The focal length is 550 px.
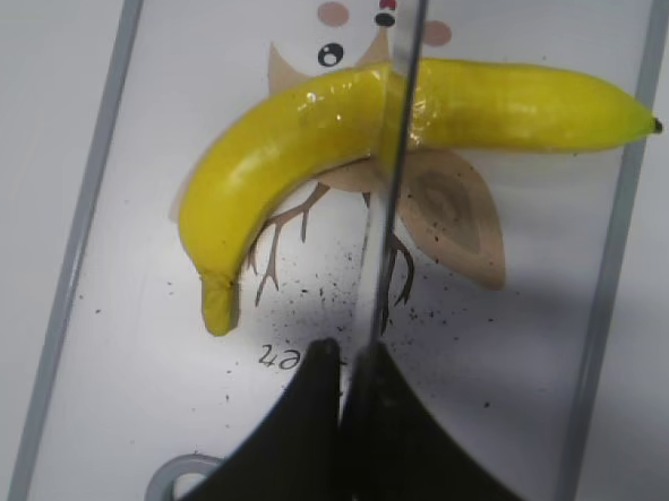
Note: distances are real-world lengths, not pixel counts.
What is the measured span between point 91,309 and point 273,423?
0.175 metres

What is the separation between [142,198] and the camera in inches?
9.18

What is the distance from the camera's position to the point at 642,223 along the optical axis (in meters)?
0.228

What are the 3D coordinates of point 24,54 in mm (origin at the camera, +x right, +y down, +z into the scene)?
(-132, -83, 237)

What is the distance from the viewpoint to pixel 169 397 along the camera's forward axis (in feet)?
0.766

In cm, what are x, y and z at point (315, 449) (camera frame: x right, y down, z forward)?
(-0.3, 2.8, 7.8)

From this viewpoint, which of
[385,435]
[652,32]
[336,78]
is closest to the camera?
[385,435]

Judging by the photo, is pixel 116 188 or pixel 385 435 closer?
pixel 385 435

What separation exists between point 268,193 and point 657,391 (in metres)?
0.176

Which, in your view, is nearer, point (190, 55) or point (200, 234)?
point (200, 234)

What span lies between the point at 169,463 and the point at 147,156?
5.01 inches

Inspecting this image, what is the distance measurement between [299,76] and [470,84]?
0.241 ft

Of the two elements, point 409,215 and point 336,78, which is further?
point 409,215

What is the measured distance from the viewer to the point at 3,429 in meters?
0.238

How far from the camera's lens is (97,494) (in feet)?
0.773

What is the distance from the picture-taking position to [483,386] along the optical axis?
0.748 ft

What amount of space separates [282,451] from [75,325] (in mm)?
187

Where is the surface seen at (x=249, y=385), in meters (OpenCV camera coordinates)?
(-0.035, 0.056, 0.232)

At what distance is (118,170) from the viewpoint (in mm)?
234

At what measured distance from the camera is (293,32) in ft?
0.755

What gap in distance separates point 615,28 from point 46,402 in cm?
28.1

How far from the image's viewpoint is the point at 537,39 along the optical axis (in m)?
0.228

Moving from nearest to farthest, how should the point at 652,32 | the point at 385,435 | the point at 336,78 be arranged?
1. the point at 385,435
2. the point at 336,78
3. the point at 652,32
